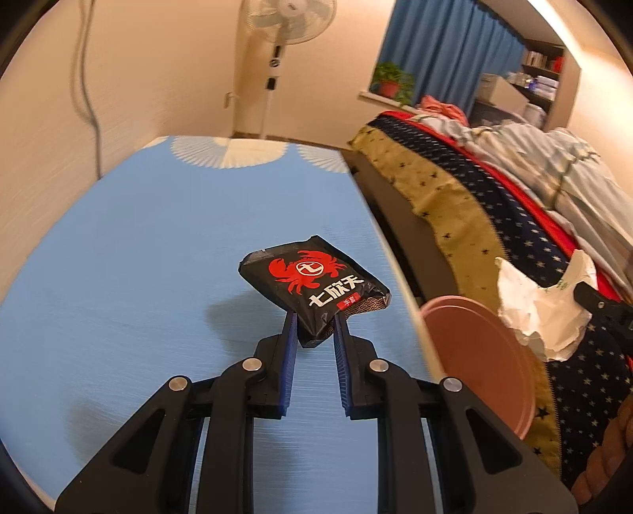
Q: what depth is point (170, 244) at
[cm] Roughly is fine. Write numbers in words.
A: twenty-three centimetres
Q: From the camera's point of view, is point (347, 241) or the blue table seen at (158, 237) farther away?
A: point (347, 241)
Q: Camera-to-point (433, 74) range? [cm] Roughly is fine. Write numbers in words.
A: one hundred fifty-seven centimetres
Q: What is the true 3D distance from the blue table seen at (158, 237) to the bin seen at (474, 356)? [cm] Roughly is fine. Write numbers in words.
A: fifty-one centimetres
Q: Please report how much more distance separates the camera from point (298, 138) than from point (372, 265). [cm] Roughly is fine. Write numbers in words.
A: one hundred seventeen centimetres
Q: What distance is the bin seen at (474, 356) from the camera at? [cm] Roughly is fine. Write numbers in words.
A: thirty-four centimetres
